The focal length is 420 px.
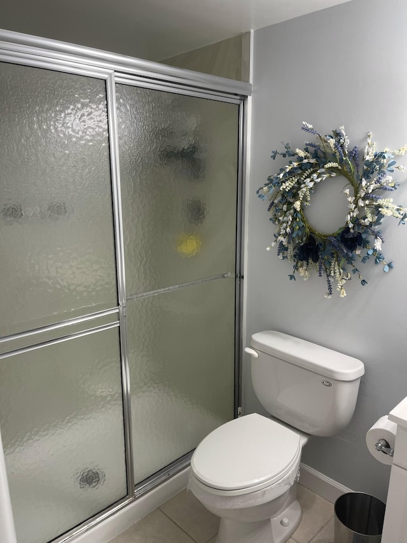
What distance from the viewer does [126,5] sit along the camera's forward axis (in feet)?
5.51

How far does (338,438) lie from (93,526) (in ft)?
3.75

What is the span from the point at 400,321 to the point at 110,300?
1.14 metres

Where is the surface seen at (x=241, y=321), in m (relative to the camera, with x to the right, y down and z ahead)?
(0.20, 0.26, 2.23)

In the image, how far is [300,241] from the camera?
1.81 m

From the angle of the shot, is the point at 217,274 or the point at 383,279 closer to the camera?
the point at 383,279

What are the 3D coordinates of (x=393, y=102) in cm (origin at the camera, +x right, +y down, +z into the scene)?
(69, -62, 153)

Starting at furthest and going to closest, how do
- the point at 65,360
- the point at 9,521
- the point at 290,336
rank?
the point at 290,336 → the point at 65,360 → the point at 9,521

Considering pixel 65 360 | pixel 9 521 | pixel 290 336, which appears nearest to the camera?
pixel 9 521

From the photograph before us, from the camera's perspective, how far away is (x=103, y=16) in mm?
1823

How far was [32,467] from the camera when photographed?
154 centimetres

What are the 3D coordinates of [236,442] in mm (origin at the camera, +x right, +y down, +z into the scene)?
(131, 683, 1680)

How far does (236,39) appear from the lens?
77.0 inches

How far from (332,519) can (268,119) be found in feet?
6.08

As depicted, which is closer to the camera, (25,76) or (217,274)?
(25,76)

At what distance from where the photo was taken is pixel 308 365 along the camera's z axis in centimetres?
176

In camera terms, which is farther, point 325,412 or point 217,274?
point 217,274

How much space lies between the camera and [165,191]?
5.77 feet

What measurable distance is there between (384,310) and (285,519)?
40.0 inches

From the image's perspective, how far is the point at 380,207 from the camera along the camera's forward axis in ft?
5.10

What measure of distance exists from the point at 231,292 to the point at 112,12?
1370 millimetres

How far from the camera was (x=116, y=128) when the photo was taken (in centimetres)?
153

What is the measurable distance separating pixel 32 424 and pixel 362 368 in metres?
1.29
